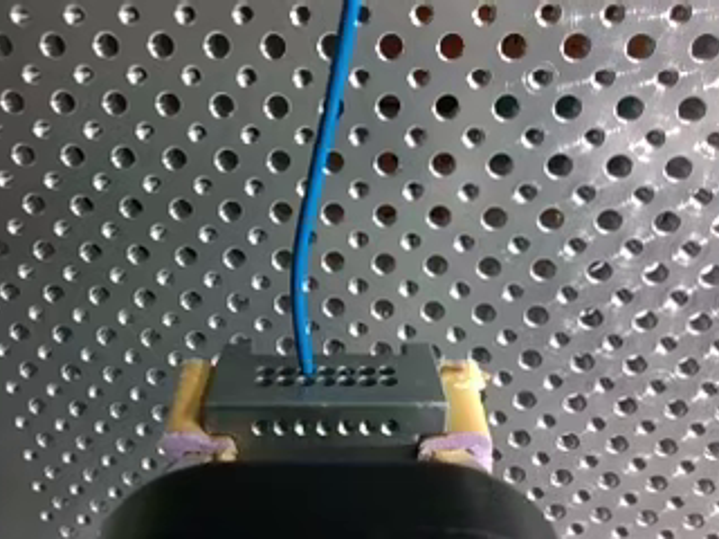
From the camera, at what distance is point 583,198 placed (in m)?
0.259

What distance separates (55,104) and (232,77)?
0.234 feet

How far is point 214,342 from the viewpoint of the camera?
0.294 meters

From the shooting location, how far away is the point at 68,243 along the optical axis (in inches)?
11.01

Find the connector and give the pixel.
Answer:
(324, 380)

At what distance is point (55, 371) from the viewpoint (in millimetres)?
308

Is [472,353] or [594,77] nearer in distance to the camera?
[594,77]

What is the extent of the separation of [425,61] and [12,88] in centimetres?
15.6

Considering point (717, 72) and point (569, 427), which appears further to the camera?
point (569, 427)

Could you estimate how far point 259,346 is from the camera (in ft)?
0.966

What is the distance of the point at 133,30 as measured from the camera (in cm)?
24.3

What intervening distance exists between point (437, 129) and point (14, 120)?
163mm

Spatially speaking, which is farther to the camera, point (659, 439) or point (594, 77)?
point (659, 439)

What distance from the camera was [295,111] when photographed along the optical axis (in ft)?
0.828

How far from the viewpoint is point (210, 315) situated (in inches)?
11.38

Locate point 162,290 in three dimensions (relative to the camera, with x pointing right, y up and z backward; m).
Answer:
(-0.085, -0.009, -0.286)

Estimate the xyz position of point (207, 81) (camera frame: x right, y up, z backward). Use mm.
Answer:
(-56, 69, -249)

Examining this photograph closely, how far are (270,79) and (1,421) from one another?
0.217m
